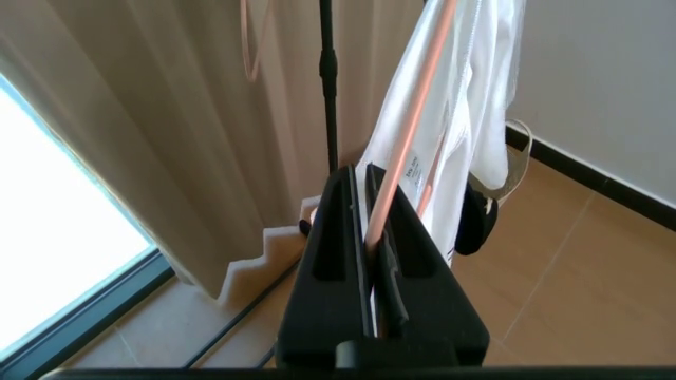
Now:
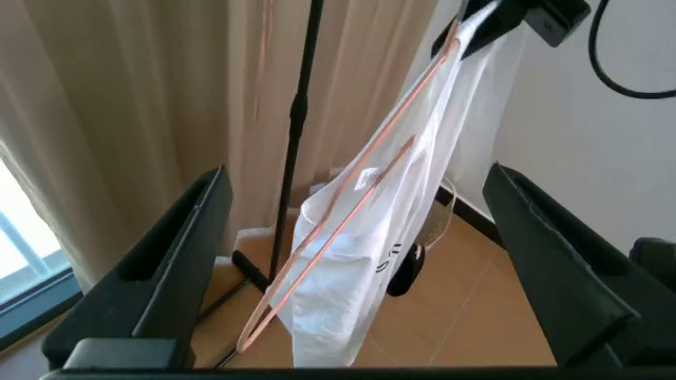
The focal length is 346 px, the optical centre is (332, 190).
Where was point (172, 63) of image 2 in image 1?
[201, 41]
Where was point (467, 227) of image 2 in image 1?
[552, 173]
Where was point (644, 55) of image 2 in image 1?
out of view
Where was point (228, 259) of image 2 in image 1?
[296, 228]
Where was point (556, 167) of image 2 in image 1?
[669, 86]
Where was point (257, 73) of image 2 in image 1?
[288, 36]
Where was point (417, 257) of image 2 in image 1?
[488, 211]
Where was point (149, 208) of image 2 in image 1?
[209, 187]
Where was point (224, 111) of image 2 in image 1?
[260, 82]
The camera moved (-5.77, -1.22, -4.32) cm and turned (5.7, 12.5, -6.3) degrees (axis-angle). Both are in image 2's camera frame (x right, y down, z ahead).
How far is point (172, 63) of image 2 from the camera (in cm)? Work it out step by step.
Match in image 1: (201, 41)
Lens distortion: small
With the camera's turn undone = (201, 41) rotated by (-5.7, -12.5, 6.3) degrees = (131, 48)
Shift in x = 131 - 172 = -41 px
Pixels from centre = 131 - 332 = -201 px
Depth = (focal length · move right - pixels from centre · move ahead) / shift = (346 · (-5.77) - (-201) · (-4.32)) / (-41) = (-1996.42 - 868.32) / (-41) = -2864.74 / (-41) = 69.9 cm
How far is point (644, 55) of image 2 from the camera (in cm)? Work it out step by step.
Match in image 1: out of view, so can't triangulate
Estimated depth ≈ 101.2 cm
